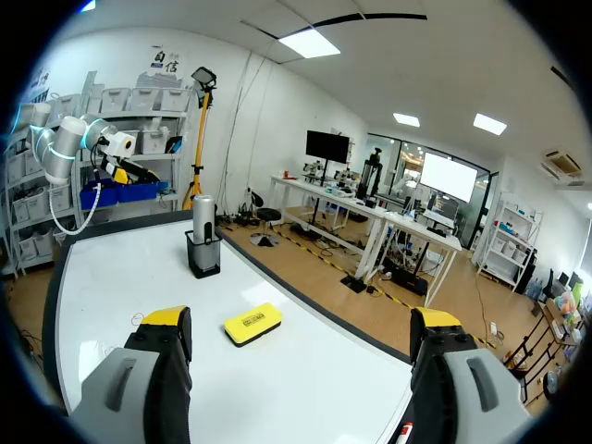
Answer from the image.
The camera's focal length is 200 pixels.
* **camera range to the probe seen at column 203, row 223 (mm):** 394
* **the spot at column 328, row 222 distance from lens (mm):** 3412
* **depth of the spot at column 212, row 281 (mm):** 426
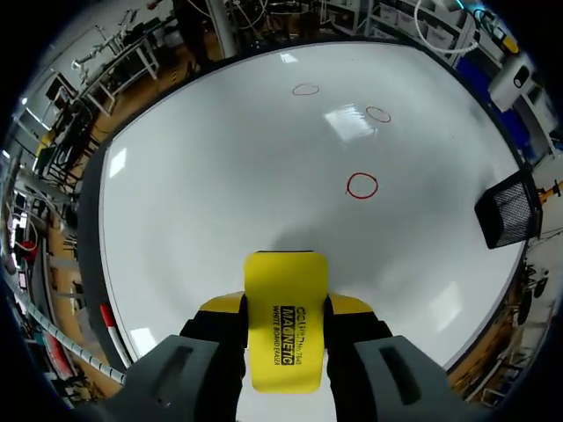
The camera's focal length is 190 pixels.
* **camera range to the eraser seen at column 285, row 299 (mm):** 91
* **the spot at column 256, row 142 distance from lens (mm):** 193
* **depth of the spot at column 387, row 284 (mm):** 144
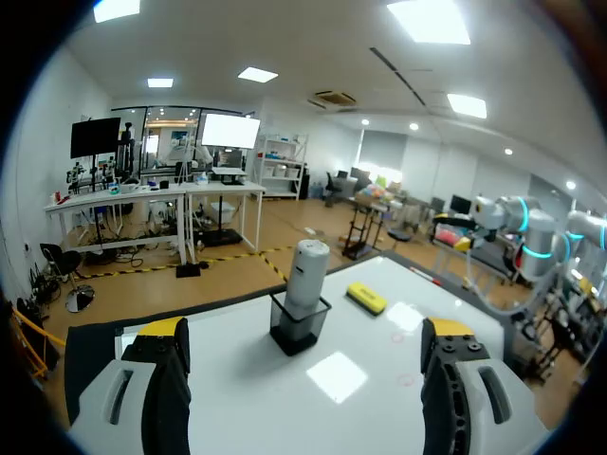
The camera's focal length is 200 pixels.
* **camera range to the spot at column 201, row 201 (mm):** 2663
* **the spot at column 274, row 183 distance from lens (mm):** 4942
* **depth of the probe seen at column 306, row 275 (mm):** 269
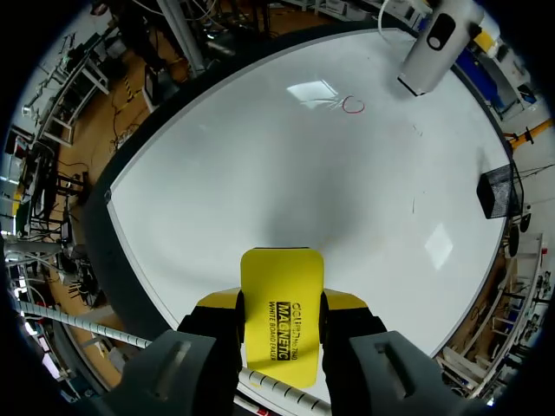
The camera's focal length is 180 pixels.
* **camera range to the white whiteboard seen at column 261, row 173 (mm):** 197
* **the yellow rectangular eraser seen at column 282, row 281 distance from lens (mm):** 95
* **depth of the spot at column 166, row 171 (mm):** 201
